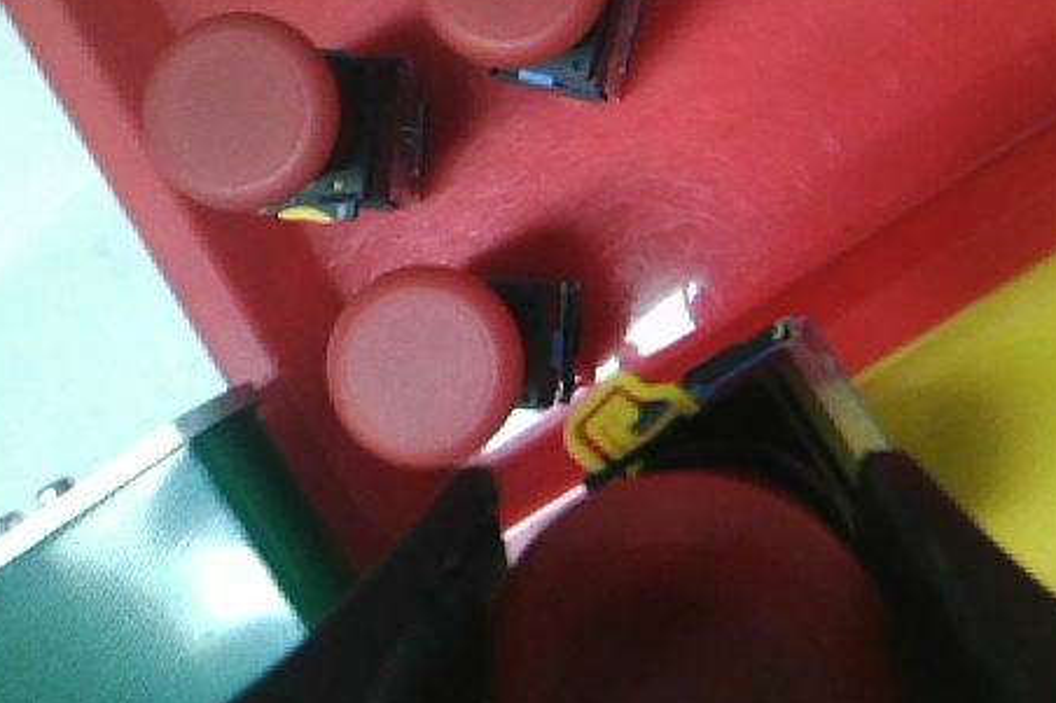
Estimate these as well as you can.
would the red button at [244, 96] be more than 2 centimeters across
Return a boolean.

true

Compute the real length of the small yellow clip at [627, 407]. [centimetres]

Somewhere around 1.4 centimeters.

Can you tell how far the small yellow clip at [627, 407] is from the camera in centimetres?

It's about 13.0 centimeters away.

